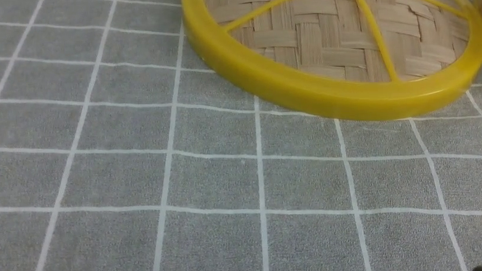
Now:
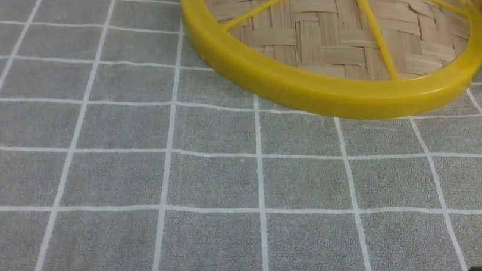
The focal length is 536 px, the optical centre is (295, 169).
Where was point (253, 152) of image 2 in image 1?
[254, 154]
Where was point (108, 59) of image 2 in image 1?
[109, 60]
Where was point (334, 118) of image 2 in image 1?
[334, 119]
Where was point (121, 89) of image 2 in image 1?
[121, 91]
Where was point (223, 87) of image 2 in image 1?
[223, 88]
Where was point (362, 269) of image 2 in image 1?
[362, 270]
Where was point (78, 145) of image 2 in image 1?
[79, 146]
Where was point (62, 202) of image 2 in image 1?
[63, 203]
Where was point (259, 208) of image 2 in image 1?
[260, 209]
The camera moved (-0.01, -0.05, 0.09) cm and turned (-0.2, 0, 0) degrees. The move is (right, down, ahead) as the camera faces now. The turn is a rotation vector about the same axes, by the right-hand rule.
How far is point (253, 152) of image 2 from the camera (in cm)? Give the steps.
Match in image 1: (254, 154)
Lens distortion: small
Corrected for the turn = (254, 154) rotated by (0.2, 0, 0) degrees = (254, 152)
Parallax in x = 254 − 253 = 1 px, too small to triangulate
Depth ≈ 28.4 cm
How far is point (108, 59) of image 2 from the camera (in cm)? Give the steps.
Match in image 1: (109, 60)
Lens distortion: small
Corrected for the turn = (109, 60) rotated by (0.2, 0, 0) degrees = (109, 58)
Parallax in x = 109 − 108 = 1 px, too small to triangulate
Depth ≈ 32.3 cm
